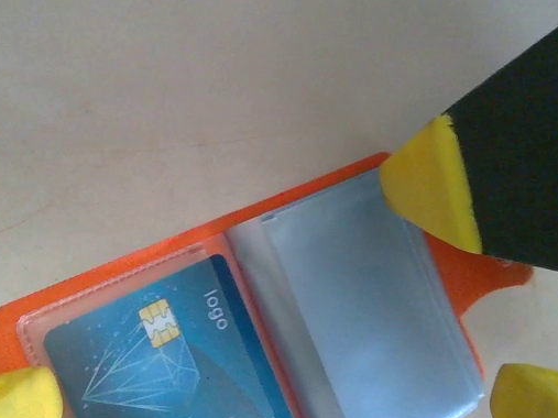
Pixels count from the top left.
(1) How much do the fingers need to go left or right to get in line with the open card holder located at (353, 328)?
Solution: 0.026 m right
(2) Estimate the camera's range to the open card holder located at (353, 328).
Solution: 0.140 m
